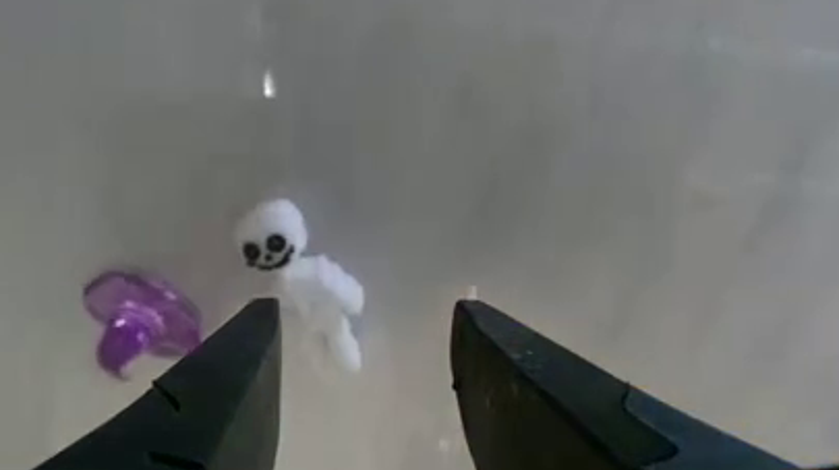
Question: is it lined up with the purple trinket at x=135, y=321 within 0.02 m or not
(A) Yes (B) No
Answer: B

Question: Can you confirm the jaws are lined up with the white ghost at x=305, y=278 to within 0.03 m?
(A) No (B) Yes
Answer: B

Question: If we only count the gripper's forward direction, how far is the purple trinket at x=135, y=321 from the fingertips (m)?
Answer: 0.022 m

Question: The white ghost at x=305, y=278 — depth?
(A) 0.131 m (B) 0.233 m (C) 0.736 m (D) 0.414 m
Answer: A

